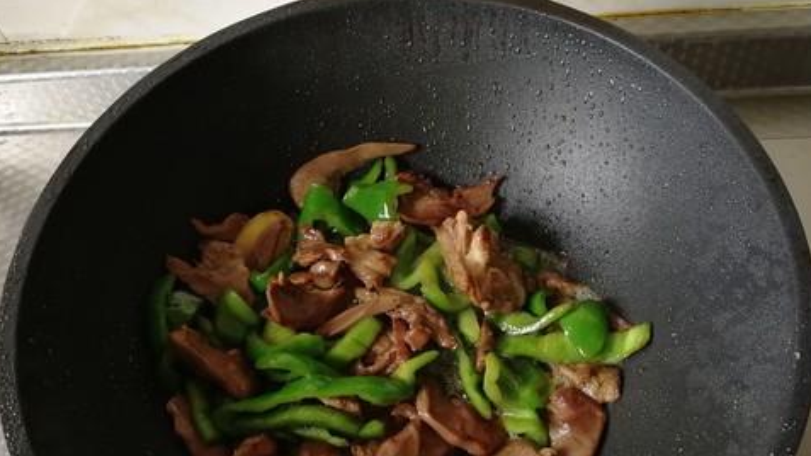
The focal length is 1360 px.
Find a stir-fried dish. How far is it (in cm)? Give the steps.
Position in the image: (385, 361)
Opposite edges: (153, 300), (602, 422)
Span in pixels = sqrt((602 - 153)^2 + (422 - 300)^2) = 465 px
Physical span ≈ 19.5 cm
Distance from the camera = focal length * physical span / span in pixels = 1360 * 19.5 / 465 = 57.0 cm
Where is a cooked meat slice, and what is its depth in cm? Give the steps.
Position in the image: (395, 310)
Opposite edges: (318, 327), (448, 325)
Span in pixels = sqrt((448 - 318)^2 + (327 - 325)^2) = 130 px
Physical span ≈ 5.5 cm
Distance from the camera = focal length * physical span / span in pixels = 1360 * 5.5 / 130 = 57.5 cm
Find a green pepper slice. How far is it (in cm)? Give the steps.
Position in the image: (325, 390)
Opposite edges: (220, 407), (408, 385)
Span in pixels = sqrt((408 - 220)^2 + (407 - 385)^2) = 189 px
Physical span ≈ 7.8 cm
Distance from the camera = focal length * physical span / span in pixels = 1360 * 7.8 / 189 = 56.1 cm
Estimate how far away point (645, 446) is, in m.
0.54
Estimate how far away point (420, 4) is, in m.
0.56
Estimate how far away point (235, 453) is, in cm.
55.8
